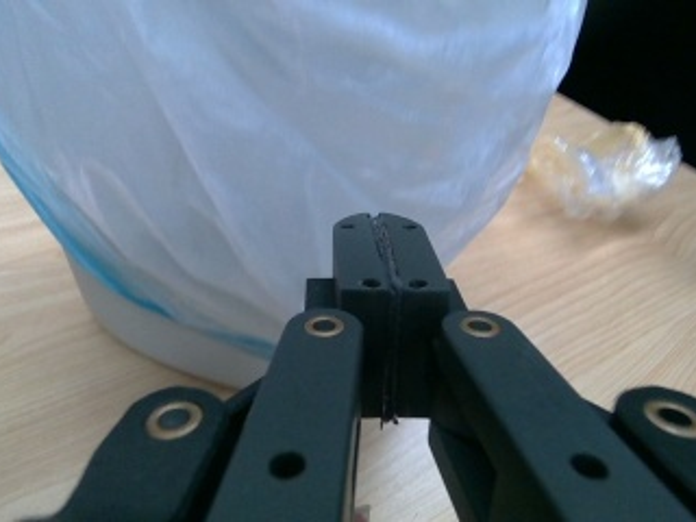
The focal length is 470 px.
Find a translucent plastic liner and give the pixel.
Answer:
(242, 153)

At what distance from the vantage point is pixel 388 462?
249 mm

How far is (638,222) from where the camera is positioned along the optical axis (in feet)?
1.498

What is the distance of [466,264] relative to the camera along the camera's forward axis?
374 millimetres

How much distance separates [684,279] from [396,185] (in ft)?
1.193

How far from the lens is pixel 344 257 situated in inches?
3.86

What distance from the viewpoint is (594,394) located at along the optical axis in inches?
11.81

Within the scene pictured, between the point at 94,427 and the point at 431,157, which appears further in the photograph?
the point at 94,427

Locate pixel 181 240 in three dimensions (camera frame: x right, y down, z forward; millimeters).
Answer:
(-55, -7, 155)

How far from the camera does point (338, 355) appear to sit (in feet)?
0.229

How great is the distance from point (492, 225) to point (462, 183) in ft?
0.852

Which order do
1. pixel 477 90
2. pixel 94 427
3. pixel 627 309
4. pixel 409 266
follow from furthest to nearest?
pixel 627 309 → pixel 94 427 → pixel 477 90 → pixel 409 266

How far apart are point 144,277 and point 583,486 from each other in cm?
15.6

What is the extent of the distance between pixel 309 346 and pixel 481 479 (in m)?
0.033

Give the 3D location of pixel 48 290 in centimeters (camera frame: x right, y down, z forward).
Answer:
(-19.0, 1.9, 29.6)

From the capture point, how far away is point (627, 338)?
0.342 m

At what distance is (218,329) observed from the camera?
0.677 ft

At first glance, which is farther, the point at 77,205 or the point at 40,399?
the point at 40,399
